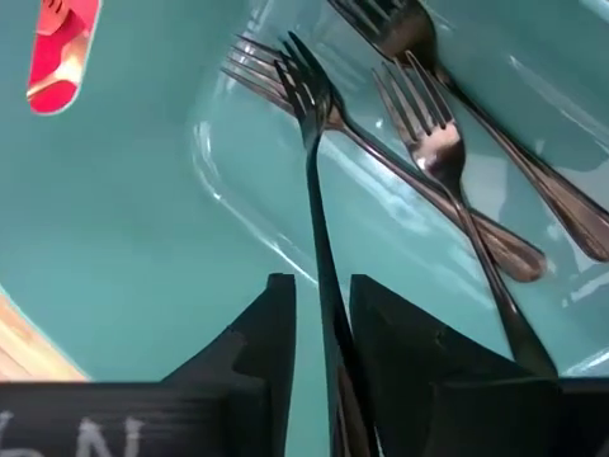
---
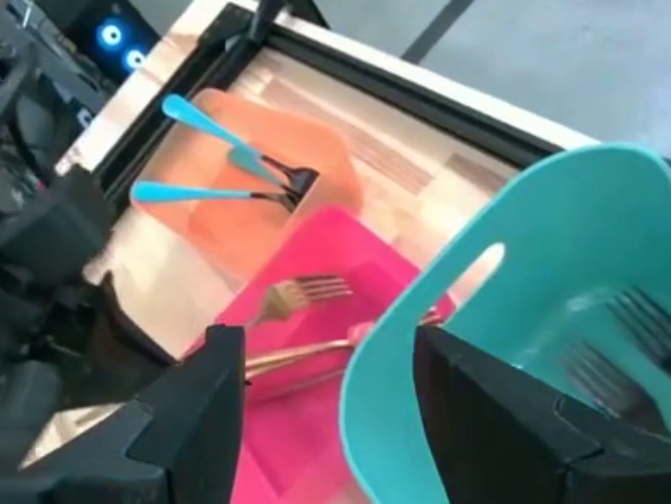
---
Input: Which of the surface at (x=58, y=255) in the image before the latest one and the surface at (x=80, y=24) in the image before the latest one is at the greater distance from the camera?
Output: The surface at (x=80, y=24) in the image before the latest one.
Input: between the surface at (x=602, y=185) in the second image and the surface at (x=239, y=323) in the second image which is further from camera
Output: The surface at (x=239, y=323) in the second image.
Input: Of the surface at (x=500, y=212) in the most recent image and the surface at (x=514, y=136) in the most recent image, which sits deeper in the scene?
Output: The surface at (x=514, y=136) in the most recent image.
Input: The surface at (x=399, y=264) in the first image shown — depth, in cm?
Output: 22.1 cm.
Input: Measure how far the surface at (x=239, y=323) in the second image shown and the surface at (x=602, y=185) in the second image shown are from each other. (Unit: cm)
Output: 23.6 cm.
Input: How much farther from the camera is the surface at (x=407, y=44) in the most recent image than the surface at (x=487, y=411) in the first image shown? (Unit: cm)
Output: 164.9 cm.
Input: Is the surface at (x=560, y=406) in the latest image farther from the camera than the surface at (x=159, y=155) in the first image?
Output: No.
